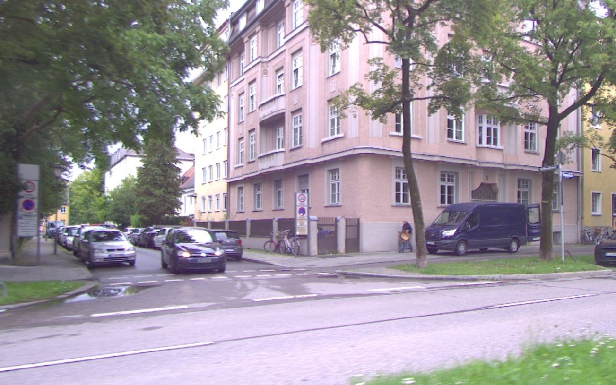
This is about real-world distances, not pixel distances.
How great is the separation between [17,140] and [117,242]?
5.18 meters

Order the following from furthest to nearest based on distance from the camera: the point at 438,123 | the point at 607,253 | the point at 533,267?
the point at 438,123, the point at 607,253, the point at 533,267

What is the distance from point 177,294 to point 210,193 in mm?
34315

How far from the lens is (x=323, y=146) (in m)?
26.4

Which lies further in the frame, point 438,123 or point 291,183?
point 291,183

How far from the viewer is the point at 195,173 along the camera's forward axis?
47.8m

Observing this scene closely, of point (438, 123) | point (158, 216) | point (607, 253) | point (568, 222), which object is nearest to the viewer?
point (607, 253)

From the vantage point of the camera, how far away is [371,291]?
1045 cm

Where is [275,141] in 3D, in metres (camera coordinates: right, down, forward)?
(-2.24, -3.41, 32.56)

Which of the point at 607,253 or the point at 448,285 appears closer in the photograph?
the point at 448,285

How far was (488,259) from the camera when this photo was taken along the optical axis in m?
19.1

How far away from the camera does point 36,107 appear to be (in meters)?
19.3

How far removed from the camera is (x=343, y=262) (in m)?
17.8

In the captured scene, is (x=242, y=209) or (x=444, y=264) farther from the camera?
(x=242, y=209)

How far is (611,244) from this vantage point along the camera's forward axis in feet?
60.5

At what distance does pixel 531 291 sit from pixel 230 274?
8.19 meters

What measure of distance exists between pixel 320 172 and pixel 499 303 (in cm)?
1873

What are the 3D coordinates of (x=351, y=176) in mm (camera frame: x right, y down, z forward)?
(2258, -764, 24170)

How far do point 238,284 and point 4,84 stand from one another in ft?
22.4

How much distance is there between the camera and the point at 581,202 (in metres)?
33.5

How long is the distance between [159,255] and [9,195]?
5194mm

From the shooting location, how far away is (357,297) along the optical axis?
373 inches

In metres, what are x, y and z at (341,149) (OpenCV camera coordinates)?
(1.73, -2.14, 24.39)
